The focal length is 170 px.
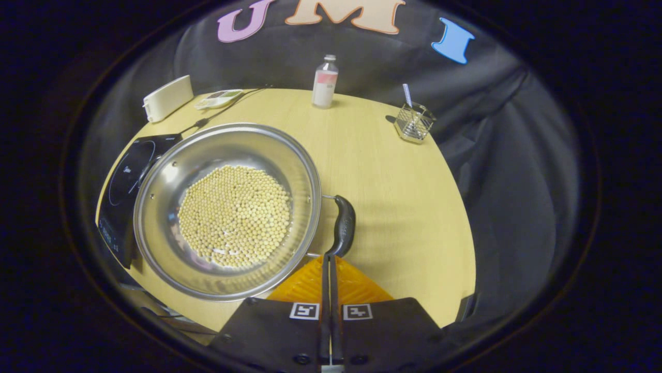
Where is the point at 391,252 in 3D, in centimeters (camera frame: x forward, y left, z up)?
(21.8, -8.8, -10.2)

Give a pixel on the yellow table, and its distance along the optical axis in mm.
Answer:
(393, 207), 266 mm

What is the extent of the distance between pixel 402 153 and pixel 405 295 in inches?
12.94

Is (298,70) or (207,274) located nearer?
(207,274)

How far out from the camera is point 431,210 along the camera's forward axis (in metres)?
0.27

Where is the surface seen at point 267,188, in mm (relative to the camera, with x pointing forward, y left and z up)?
(243, 97, 2)

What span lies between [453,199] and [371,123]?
1.019ft

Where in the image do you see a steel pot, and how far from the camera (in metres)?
(227, 207), 0.216 metres

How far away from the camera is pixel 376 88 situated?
501mm

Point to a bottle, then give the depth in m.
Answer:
(325,81), 0.357 m

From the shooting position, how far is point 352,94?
0.54 meters

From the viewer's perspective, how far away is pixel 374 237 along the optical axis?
230 mm

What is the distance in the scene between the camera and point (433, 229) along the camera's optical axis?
248 millimetres

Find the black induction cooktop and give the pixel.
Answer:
(123, 191)

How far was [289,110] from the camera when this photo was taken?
1.377 feet

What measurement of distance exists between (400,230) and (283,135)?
0.782 feet

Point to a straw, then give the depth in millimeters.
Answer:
(407, 95), 346 millimeters

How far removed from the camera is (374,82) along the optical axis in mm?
478

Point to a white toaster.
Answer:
[168,97]

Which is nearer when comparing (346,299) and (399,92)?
(346,299)

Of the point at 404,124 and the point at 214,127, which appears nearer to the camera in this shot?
the point at 214,127

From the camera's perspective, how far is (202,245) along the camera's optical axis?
0.17 meters

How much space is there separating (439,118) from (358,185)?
0.57 metres
